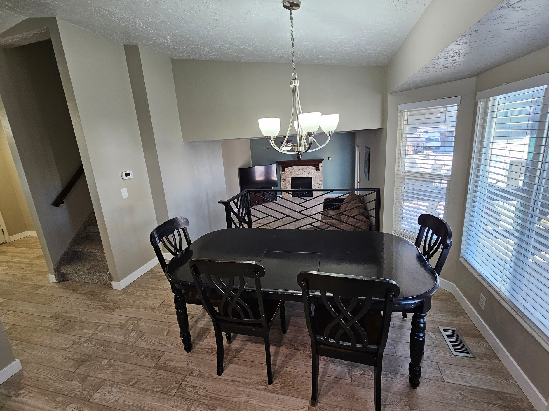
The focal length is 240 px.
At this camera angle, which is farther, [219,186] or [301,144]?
[219,186]

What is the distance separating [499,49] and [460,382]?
7.04 ft

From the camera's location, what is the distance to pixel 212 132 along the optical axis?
3.44 metres

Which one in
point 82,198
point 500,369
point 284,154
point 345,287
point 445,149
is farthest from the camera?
point 284,154

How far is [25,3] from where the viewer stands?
1.85m

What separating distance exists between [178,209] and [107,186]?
99 cm

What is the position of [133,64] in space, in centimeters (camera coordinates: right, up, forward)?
(-169, 170, 282)

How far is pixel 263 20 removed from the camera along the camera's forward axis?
2.04 meters

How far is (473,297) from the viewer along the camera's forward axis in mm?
2142

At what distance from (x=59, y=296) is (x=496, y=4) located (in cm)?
432

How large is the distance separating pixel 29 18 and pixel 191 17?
1.54m

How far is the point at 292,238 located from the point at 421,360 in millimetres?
1247

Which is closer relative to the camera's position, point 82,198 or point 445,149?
point 445,149

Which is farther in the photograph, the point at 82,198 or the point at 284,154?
the point at 284,154

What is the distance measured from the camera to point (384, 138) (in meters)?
3.17

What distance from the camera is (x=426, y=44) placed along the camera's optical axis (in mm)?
1752

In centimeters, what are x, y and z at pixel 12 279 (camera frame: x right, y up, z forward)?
(-352, -98, 326)

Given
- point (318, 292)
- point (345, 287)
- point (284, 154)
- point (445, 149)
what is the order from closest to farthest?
point (345, 287) → point (318, 292) → point (445, 149) → point (284, 154)

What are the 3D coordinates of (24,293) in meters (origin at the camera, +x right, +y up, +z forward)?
(-2.97, -1.05, 2.90)

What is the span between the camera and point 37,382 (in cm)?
179

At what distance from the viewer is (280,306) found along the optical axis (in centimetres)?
197

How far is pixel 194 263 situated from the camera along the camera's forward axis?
1427 millimetres

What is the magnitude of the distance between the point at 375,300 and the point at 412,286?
9.8 inches
